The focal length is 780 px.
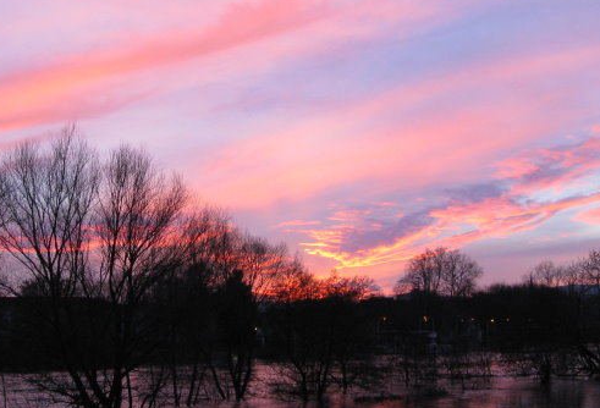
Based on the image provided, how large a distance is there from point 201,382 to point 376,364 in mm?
12378

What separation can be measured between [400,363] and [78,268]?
95.0 feet

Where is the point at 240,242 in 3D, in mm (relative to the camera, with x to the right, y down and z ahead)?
(-3666, 2362, 47428)

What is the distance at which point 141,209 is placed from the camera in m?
32.7

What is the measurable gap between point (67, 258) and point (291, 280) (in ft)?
60.8

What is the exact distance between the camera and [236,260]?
150 ft

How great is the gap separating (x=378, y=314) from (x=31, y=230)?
28309 millimetres

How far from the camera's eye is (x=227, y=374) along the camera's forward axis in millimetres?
54423

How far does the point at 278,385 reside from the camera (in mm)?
45742

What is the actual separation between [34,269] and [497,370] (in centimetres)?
4272

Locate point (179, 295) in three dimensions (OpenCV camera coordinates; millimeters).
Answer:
(-5655, 4260, 36219)

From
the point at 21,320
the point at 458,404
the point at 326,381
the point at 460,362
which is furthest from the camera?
the point at 460,362

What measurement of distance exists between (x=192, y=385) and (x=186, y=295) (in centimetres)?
675

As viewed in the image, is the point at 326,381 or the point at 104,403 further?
the point at 326,381

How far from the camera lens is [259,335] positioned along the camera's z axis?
168 ft

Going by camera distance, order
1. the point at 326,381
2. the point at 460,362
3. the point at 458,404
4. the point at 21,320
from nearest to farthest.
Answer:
the point at 21,320 < the point at 458,404 < the point at 326,381 < the point at 460,362

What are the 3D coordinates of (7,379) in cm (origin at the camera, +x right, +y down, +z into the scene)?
(-2124, 1277, 5610)

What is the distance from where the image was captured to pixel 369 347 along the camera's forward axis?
1873 inches

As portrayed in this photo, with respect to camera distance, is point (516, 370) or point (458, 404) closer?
point (458, 404)

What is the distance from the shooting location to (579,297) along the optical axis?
60.2 metres

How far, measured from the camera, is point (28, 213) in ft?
104

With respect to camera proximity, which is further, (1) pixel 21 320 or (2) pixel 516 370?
(2) pixel 516 370

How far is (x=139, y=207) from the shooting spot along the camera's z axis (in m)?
32.7
